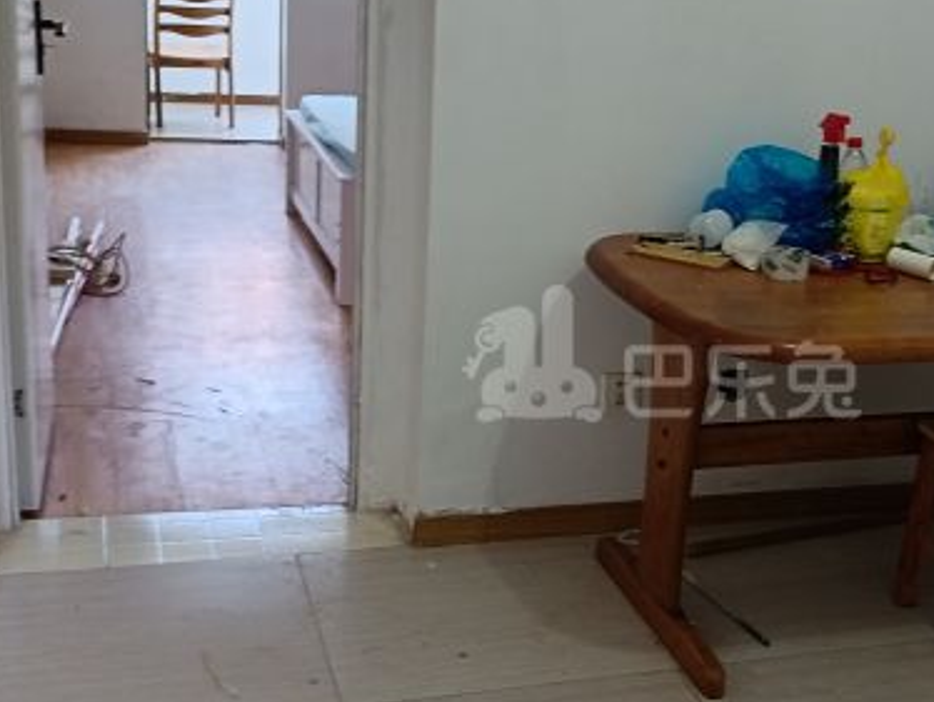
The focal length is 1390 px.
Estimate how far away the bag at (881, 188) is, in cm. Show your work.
Opposite edges: (881, 130), (880, 262)
Real span ~ 27.8 cm
Apparent span = sqrt((881 - 880)**2 + (262 - 130)**2) = 132 px
Distance = focal length * real span / apparent span = 1390 * 27.8 / 132 = 292.7 cm
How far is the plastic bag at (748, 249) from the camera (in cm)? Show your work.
Opposite edges: (774, 222), (738, 266)
Real span ~ 11.4 cm
Apparent span = sqrt((774 - 738)**2 + (266 - 222)**2) = 57 px
Distance = focal length * real span / apparent span = 1390 * 11.4 / 57 = 278.0 cm
